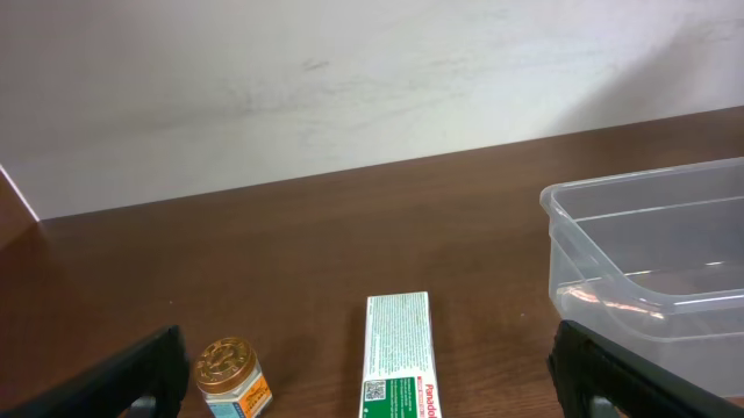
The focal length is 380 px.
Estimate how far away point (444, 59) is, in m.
0.559
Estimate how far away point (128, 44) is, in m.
0.524
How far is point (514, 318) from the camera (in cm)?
31.2
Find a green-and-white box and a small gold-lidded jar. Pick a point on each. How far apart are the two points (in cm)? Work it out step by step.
Green-and-white box: at (399, 382), depth ≈ 24.3 cm
Small gold-lidded jar: at (228, 376), depth ≈ 23.8 cm
Gap across the image ≈ 10.9 cm
Depth gap = 24.3 - 23.8 = 0.5 cm
Straight-line distance = √(gap across the image² + depth gap²) = √(10.9² + 0.5²) = 10.9 cm
